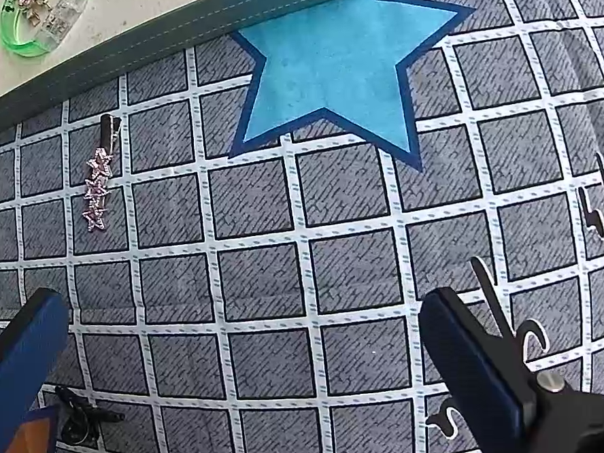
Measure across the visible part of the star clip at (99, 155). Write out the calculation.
Physical size ≈ 6.3 cm
Edges: (92, 230), (104, 114)
Size in pixels = √((104 − 92)² + (230 − 114)²) = 117 px
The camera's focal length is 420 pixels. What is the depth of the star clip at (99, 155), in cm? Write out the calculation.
Depth = focal length × physical size ÷ size in pixels = 420 × 6.3 ÷ 117 = 22.6 cm
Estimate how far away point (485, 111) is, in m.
0.166
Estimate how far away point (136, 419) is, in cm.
19.1
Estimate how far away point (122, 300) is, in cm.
20.4
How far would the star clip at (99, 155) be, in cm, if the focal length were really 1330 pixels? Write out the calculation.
Depth = focal length × physical size ÷ size in pixels = 1330 × 6.3 ÷ 117 = 71.6 cm
